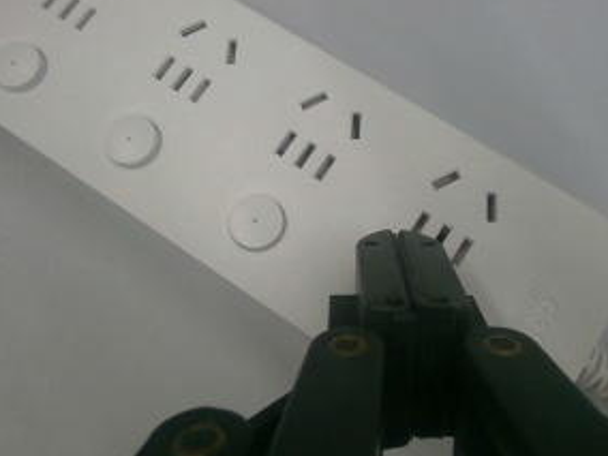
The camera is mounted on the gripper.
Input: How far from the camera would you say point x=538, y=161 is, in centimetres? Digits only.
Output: 14.9
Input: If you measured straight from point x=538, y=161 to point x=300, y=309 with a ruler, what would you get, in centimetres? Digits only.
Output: 9.5
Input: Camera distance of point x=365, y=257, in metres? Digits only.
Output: 0.087
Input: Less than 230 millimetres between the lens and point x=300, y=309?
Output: Yes.
